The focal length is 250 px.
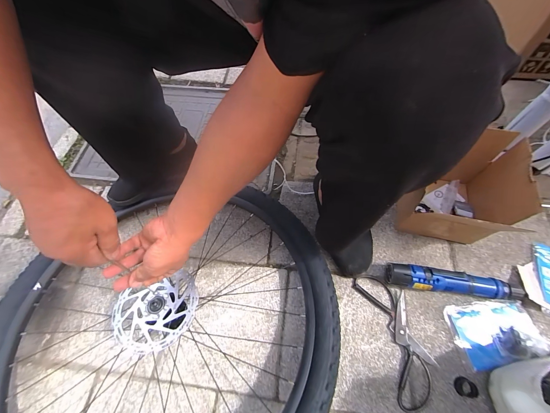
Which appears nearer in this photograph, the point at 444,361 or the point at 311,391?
the point at 311,391

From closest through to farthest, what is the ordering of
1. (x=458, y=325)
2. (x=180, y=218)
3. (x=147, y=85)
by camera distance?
(x=180, y=218) < (x=147, y=85) < (x=458, y=325)

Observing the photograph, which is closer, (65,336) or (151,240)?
(151,240)

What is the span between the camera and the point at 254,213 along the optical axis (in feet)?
2.037

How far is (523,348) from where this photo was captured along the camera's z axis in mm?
461

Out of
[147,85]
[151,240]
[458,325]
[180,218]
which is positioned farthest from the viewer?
[458,325]

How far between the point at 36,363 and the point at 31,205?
0.457 metres

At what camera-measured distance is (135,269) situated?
1.341 feet

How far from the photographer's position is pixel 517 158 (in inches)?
19.20

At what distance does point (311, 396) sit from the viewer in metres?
0.404

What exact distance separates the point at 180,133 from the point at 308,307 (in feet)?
1.724

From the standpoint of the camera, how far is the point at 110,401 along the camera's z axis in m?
0.476

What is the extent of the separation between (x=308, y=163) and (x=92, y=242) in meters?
0.554

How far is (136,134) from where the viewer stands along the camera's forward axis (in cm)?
54.8

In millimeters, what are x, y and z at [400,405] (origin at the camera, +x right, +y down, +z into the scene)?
(231, 367, 456)

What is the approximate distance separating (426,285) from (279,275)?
30.7 cm

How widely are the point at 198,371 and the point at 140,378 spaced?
11.6cm

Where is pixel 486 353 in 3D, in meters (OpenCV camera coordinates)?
(0.414, 0.288, 0.484)

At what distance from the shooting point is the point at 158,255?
37.5cm

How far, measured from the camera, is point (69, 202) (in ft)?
0.952

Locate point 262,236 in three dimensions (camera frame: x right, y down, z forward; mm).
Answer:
(-33, 76, 619)

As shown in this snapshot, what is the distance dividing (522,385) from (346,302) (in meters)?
0.289

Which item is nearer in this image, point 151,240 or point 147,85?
point 151,240
